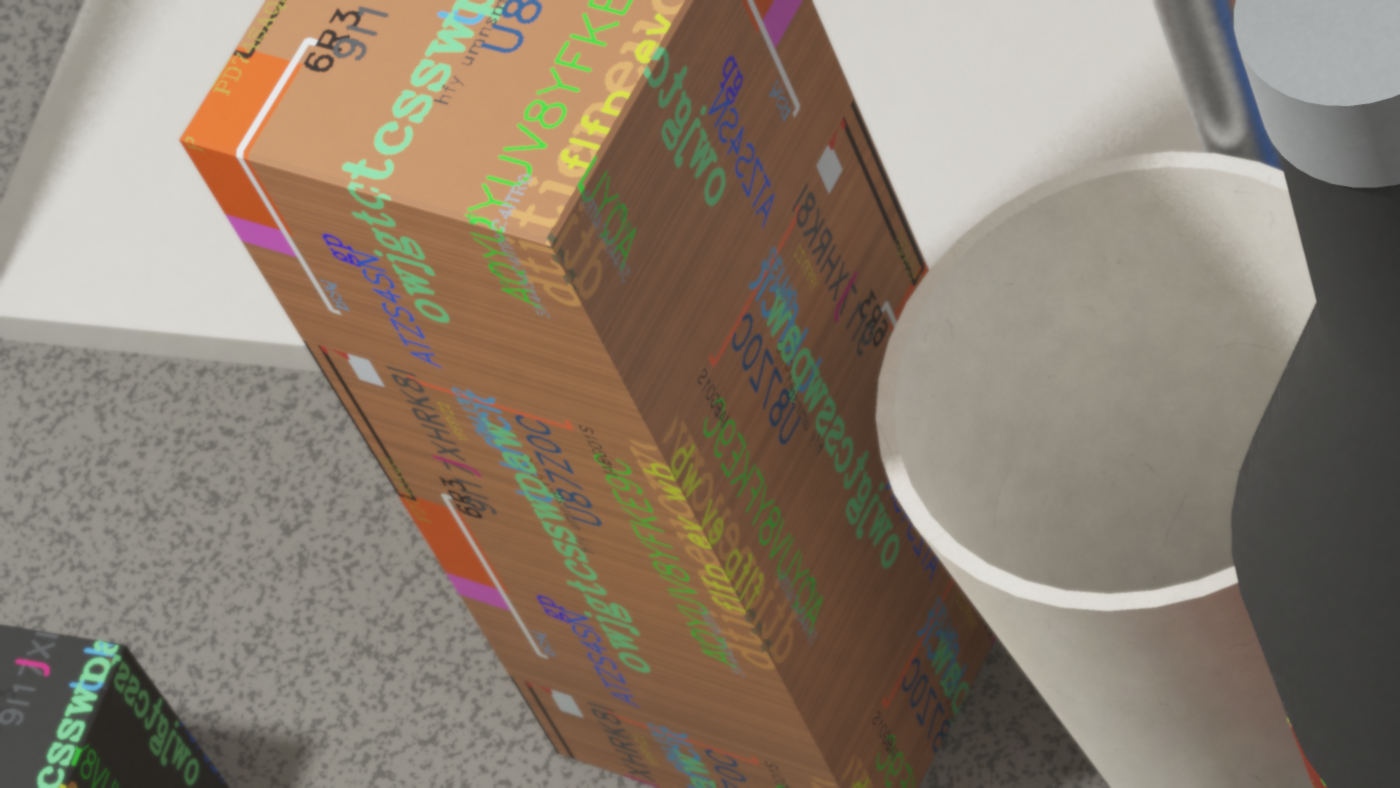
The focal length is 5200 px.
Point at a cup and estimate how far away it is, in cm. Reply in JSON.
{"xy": [1110, 449], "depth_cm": 90.1}
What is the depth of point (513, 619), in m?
0.91
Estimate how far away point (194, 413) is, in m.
1.03
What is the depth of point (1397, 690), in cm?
69.4
